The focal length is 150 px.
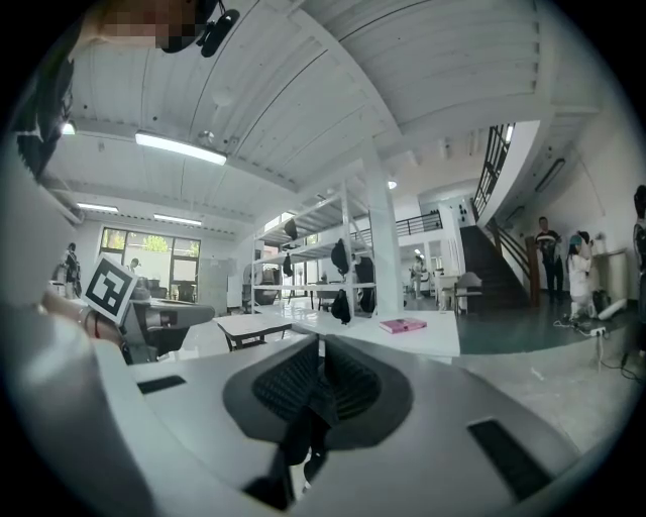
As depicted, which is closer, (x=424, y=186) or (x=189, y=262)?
(x=189, y=262)

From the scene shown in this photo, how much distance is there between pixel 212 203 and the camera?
2887mm

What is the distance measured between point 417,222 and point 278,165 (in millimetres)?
6343

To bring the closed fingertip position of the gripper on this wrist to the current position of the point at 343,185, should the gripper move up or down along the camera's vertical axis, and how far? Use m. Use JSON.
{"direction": "up", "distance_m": 0.733}

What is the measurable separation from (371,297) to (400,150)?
6.271ft

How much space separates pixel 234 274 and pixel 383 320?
16.442ft

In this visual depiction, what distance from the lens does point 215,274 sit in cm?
414.8

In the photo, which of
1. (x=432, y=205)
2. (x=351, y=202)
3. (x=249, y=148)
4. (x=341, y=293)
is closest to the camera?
(x=341, y=293)

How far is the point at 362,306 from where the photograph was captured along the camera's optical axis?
79.12 inches

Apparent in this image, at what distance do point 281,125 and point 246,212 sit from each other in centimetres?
262.4

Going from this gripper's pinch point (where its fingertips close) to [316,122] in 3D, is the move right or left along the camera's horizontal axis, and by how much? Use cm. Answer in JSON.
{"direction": "left", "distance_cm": 10.8}

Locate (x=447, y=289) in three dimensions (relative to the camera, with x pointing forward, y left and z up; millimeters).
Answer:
(2490, -2376, -582)

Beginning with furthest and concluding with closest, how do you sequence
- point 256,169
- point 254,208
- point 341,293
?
point 254,208 → point 256,169 → point 341,293

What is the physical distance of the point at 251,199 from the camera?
2.991 metres

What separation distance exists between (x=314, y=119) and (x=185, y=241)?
5262mm

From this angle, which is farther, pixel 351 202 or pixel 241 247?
pixel 241 247

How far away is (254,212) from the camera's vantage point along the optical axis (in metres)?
3.586

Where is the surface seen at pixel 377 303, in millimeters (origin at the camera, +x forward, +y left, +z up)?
(1475, -517, -447)

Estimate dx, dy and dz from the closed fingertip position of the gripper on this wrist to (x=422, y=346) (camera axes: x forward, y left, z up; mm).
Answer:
(421, -413, -316)

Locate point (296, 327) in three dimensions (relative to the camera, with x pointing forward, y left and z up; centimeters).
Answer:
(151.5, 31.7, -72.1)

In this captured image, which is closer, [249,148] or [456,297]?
[249,148]

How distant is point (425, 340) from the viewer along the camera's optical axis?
22.91 inches

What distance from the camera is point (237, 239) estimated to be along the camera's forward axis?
16.021ft

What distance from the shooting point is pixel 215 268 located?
13.663 ft

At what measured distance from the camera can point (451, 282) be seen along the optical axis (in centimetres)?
240.4

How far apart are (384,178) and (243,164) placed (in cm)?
198.5

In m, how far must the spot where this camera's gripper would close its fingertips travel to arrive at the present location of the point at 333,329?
1.329
